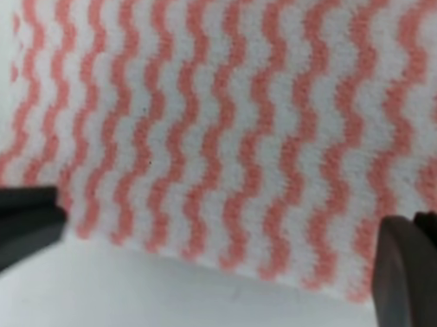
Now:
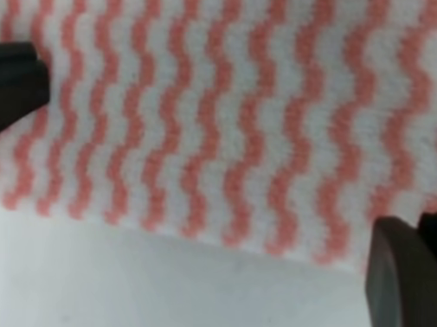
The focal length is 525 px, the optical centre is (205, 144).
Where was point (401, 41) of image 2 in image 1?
[387, 91]
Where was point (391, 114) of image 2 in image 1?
[376, 155]
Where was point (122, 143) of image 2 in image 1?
[130, 170]
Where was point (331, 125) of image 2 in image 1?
[323, 162]
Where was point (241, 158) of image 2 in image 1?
[240, 189]
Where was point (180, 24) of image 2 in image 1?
[189, 67]
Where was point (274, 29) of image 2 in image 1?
[274, 75]
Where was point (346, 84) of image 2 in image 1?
[337, 126]
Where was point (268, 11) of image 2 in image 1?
[269, 59]
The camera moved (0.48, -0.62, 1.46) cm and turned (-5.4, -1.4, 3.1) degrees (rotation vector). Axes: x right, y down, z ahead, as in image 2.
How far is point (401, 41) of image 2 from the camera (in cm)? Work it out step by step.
Match in image 1: (387, 91)
Lens distortion: small
Corrected for the turn = (387, 91) rotated by (5.4, 1.4, -3.1) degrees = (400, 29)
Parallax in y = 29 - 41 = -12 px
Pixels from centre = 29 - 144 = -115 px
Depth = (focal length * move down - pixels from centre * move ahead) / parallax = (525 * (-0.62) - (-115) * 1.46) / (-12) = (-325.5 - (-167.9)) / (-12) = -157.6 / (-12) = 13.1 cm
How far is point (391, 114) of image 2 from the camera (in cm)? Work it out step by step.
Match in image 1: (376, 155)
Lens distortion: small
Corrected for the turn = (376, 155) rotated by (5.4, 1.4, -3.1) degrees = (390, 96)
Parallax in y = 96 - 114 = -18 px
Pixels from centre = 96 - 144 = -48 px
Depth = (focal length * move down - pixels from centre * move ahead) / parallax = (525 * (-0.62) - (-48) * 1.46) / (-18) = (-325.5 - (-70.08)) / (-18) = -255.42 / (-18) = 14.2 cm
